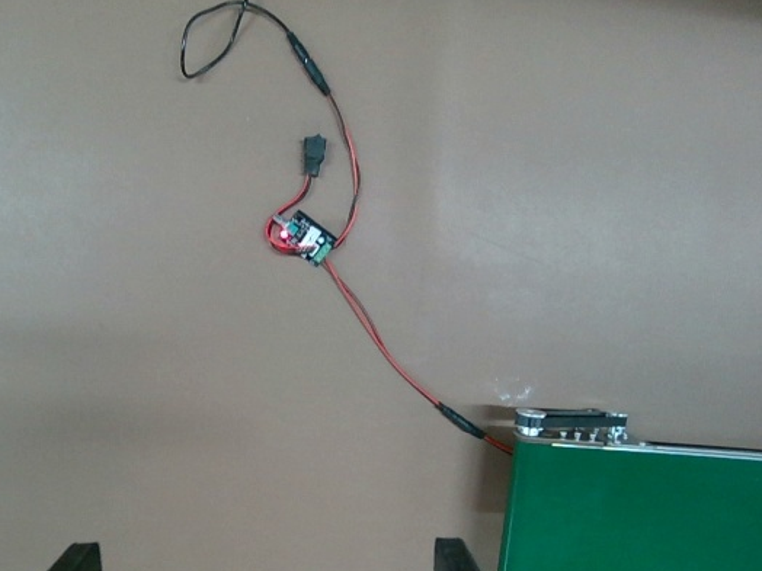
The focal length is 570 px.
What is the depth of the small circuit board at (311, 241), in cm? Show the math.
Actual size ≈ 5.1 cm
Endpoints: (287, 221), (327, 255)
Size in the image = √((327 - 287)² + (255 - 221)²) = 52 px
Distance from the camera = focal length × actual size / size in the image = 570 × 5.1 / 52 = 55.9 cm
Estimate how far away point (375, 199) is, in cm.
56.1
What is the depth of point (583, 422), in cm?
54.2
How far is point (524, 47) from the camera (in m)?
0.545
